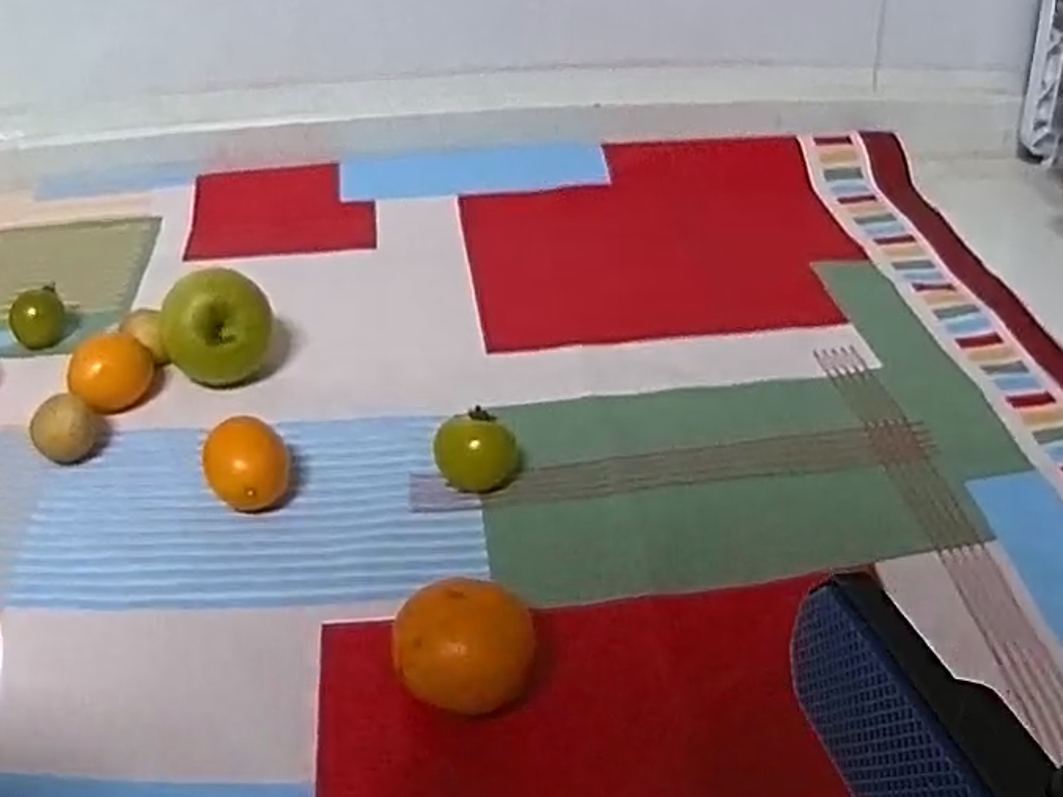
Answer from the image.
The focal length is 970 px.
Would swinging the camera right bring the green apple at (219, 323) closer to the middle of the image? No
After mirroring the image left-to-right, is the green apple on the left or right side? Right
